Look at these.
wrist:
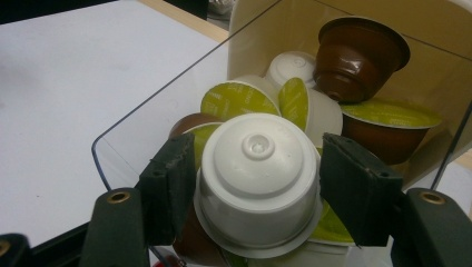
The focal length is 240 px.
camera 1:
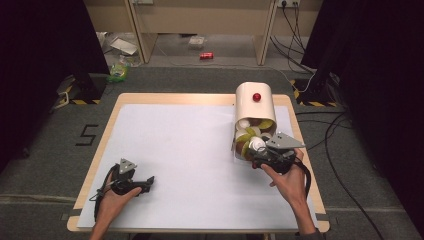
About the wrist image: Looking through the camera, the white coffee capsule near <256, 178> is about 7.3 centimeters away.
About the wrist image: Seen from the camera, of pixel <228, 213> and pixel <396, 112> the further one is pixel <396, 112>.
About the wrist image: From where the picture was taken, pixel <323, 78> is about 14.0 centimeters away.
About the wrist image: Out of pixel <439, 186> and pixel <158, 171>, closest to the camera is pixel <158, 171>.
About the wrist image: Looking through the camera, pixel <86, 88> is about 33.1 centimeters away.
